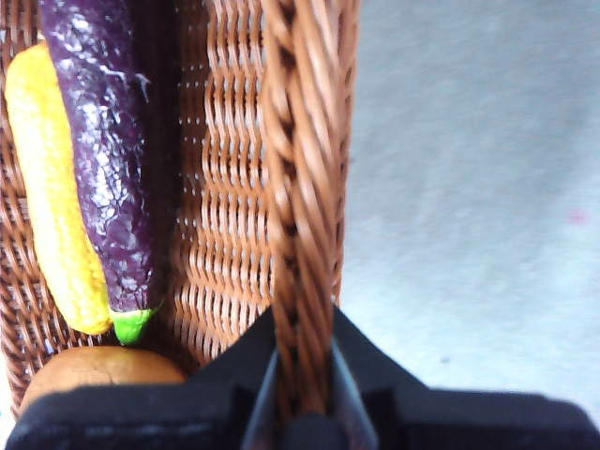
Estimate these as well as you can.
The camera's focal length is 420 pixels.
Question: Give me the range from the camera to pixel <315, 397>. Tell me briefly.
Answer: Approximately 10.0 cm.

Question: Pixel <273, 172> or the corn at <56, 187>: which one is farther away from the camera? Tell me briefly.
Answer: The corn at <56, 187>, I'd say.

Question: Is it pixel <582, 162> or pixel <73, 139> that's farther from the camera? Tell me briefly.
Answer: Pixel <582, 162>, by depth.

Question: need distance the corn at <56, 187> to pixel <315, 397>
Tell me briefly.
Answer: Estimated: 14.9 cm.

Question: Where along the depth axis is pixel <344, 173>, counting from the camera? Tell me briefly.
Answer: 25.6 cm, roughly.

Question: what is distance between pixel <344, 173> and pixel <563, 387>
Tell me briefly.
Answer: Roughly 21.4 cm.

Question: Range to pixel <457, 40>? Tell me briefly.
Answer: Approximately 29.3 cm.

